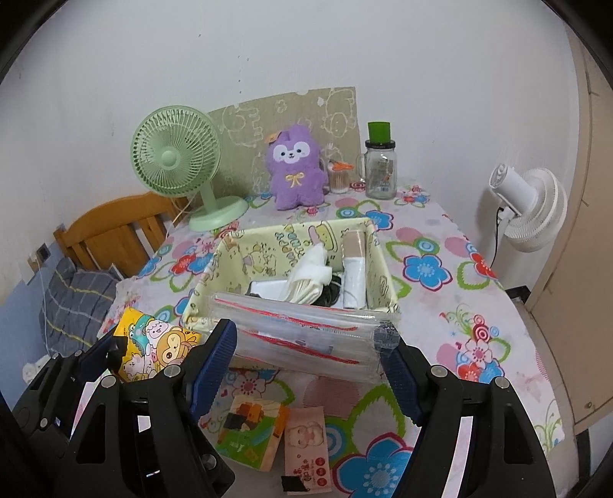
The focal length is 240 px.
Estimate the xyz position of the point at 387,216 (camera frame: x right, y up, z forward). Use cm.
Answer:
(17.3, 9.7, 46.6)

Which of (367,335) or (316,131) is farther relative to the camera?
(316,131)

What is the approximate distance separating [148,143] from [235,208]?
0.277 meters

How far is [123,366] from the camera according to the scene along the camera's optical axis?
4.02 inches

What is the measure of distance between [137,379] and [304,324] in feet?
0.338

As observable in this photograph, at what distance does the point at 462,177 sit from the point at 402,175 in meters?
0.222

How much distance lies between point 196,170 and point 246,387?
41.8cm

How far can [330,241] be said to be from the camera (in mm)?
300

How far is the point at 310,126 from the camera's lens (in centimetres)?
55.5

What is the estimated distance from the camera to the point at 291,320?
106 mm

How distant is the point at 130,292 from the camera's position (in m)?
0.402

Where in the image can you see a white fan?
(533, 207)

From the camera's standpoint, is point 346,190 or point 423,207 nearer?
point 423,207

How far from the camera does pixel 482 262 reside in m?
0.317

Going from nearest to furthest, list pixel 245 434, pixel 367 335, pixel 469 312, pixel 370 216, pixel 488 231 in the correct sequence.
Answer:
pixel 367 335 → pixel 245 434 → pixel 469 312 → pixel 370 216 → pixel 488 231

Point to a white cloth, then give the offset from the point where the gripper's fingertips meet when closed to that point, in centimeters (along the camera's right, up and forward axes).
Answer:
(311, 276), offset (0.5, 2.3, 10.3)

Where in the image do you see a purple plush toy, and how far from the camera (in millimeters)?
[294, 168], 516 millimeters

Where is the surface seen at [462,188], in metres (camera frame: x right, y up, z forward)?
(0.522, 0.246, 0.625)

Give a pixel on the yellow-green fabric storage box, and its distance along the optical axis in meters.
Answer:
(227,265), 0.290 meters

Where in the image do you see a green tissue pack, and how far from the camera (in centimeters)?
(249,433), 16.6 centimeters

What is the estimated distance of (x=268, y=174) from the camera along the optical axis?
2.116ft

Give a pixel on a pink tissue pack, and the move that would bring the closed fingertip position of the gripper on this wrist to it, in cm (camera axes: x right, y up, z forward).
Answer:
(309, 448), offset (0.3, -13.0, 3.5)

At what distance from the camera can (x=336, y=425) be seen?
0.614 ft
